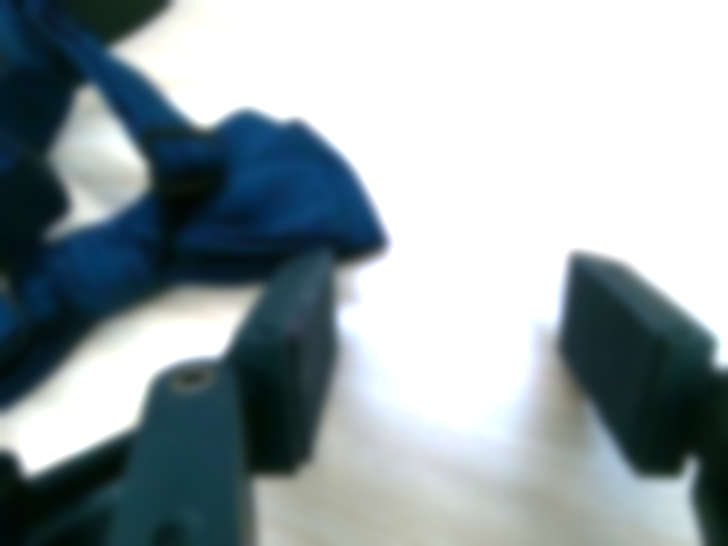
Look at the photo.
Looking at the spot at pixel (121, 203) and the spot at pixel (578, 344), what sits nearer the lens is the spot at pixel (578, 344).
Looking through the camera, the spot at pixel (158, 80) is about 159 millimeters away.
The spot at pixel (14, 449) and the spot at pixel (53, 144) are 85 millimeters apart.
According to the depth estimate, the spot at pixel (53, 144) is 148 millimeters from the camera.
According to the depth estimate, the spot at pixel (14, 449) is 105 millimeters from the camera.
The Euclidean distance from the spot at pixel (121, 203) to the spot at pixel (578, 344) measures 117 millimeters.
